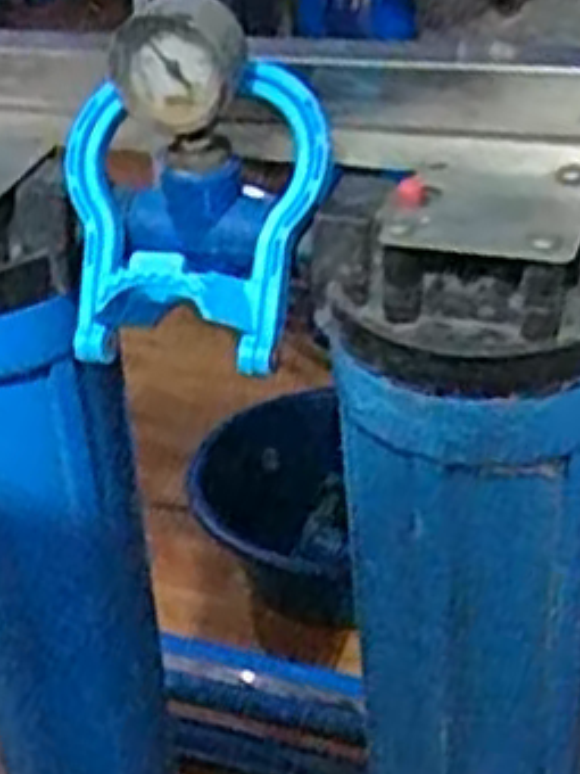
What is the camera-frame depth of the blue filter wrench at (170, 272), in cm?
57.1
